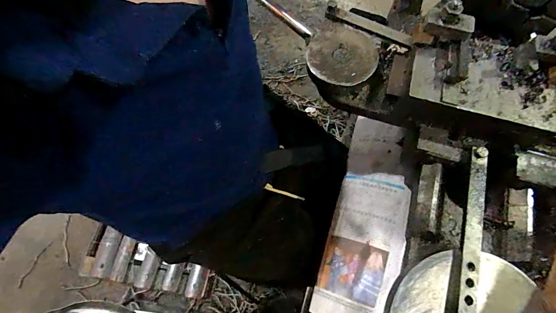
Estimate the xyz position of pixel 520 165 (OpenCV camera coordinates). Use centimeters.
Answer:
(31.8, 1.1, 39.3)

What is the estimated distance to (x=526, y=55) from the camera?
367mm

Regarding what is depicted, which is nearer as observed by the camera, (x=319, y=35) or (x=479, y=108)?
(x=479, y=108)

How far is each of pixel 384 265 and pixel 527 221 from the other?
0.190 meters

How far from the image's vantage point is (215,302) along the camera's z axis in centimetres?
111.8

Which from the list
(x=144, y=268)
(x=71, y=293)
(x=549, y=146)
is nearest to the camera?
(x=549, y=146)

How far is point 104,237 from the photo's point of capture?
2.065 ft

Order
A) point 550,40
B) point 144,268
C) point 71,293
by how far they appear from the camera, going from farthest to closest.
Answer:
point 71,293
point 144,268
point 550,40

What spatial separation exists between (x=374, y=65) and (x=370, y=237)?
0.256 metres

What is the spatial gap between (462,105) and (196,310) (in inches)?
43.43

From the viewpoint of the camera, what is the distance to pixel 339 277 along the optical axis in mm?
459

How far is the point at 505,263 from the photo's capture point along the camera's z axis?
0.347 metres

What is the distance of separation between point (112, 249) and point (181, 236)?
0.223 meters

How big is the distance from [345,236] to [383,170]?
0.431 ft

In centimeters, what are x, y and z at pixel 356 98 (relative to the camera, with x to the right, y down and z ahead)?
(11.2, -8.3, 43.0)

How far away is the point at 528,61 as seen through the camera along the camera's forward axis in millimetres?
364

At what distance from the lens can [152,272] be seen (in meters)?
0.599

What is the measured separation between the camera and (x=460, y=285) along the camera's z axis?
13.22 inches

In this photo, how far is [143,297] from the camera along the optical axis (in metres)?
1.112

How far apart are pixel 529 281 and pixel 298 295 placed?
0.913m

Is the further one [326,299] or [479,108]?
[326,299]

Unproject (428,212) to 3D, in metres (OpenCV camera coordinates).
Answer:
(0.195, 0.072, 0.391)

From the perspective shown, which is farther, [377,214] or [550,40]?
[377,214]
